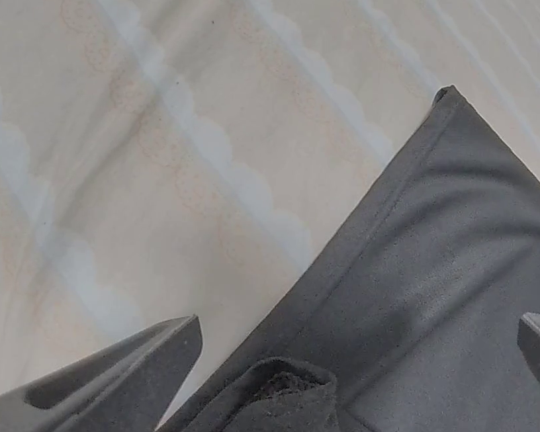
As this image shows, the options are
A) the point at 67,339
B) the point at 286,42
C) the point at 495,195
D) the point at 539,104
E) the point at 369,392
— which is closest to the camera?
the point at 67,339

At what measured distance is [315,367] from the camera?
0.499 feet

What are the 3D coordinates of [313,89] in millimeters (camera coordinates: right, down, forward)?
(23, -71, 184)

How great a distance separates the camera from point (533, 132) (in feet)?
0.802

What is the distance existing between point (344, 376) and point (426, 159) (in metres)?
0.132

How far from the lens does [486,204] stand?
20.2 centimetres

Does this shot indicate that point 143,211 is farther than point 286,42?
No

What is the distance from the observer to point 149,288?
0.473 ft

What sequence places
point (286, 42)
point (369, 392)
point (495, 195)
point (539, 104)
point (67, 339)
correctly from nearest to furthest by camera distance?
1. point (67, 339)
2. point (369, 392)
3. point (286, 42)
4. point (495, 195)
5. point (539, 104)

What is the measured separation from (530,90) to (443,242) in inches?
8.46

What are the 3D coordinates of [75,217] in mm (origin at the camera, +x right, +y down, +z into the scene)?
(-81, 3, 141)

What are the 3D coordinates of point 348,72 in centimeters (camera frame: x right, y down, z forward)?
(4.5, -8.7, 19.4)

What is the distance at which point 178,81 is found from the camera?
163mm

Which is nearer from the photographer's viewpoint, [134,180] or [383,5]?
[134,180]

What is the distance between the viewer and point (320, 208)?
172 mm

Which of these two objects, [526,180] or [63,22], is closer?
[63,22]

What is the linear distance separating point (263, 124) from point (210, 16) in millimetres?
69

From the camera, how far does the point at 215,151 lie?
0.534 feet

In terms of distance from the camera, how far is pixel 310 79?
0.185 metres

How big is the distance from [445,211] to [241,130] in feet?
0.422

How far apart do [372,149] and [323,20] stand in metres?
0.091

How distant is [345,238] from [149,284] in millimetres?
92

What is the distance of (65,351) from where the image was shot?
13.1 centimetres
